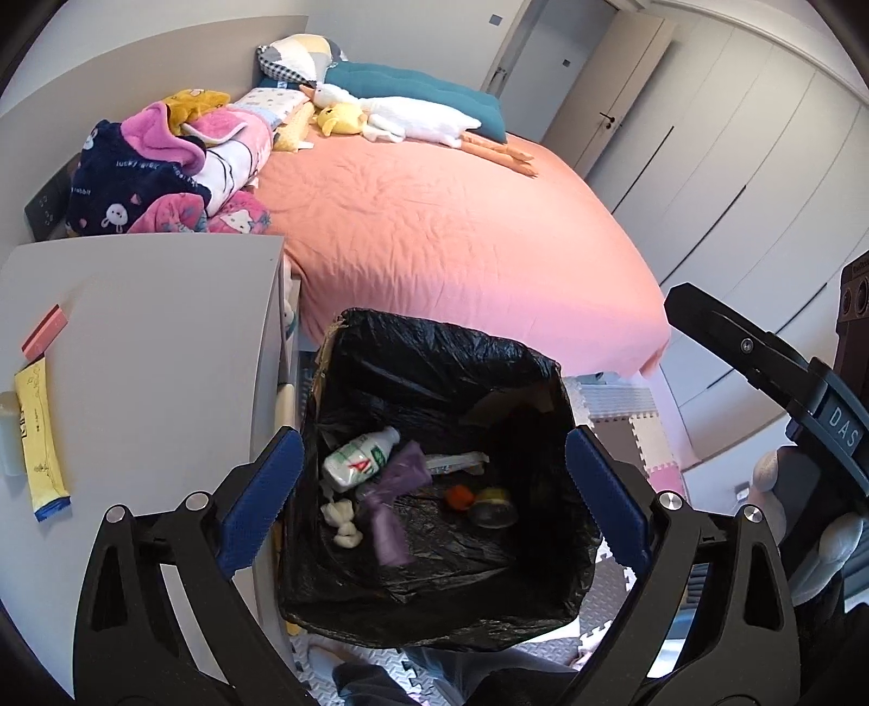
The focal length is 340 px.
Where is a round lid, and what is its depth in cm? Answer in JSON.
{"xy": [492, 514], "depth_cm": 48.0}
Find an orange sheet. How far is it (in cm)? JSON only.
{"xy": [462, 234], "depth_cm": 94.6}
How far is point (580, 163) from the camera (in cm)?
224.8
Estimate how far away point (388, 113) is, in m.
1.168
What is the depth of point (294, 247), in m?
0.694
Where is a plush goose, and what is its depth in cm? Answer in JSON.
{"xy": [413, 123], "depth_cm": 120.4}
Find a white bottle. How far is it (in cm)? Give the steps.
Position in the image: (359, 459)
Endpoints: (351, 440), (372, 476)
Apparent size = √((372 − 351)² + (476 − 440)²) = 42 px
Actual size ≈ 6.2 cm
Depth = focal length × actual size ÷ apparent size = 340 × 6.2 ÷ 42 = 50.2 cm
